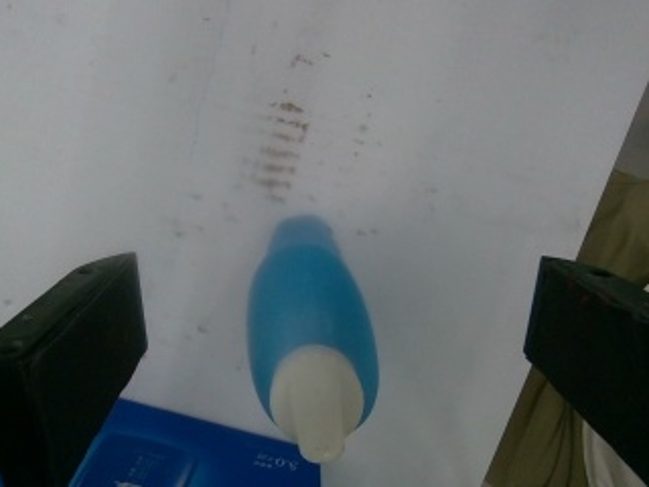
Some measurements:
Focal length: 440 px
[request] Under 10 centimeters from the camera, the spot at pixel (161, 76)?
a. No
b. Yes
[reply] a
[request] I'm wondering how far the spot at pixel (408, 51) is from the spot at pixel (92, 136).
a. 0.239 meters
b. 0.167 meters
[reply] a
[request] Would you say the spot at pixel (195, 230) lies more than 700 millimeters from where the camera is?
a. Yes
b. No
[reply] b
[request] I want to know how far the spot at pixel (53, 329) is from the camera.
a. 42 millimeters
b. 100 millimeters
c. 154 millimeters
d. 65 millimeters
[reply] d
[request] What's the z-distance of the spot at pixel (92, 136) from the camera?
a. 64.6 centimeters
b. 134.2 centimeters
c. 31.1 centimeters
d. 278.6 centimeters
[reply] c
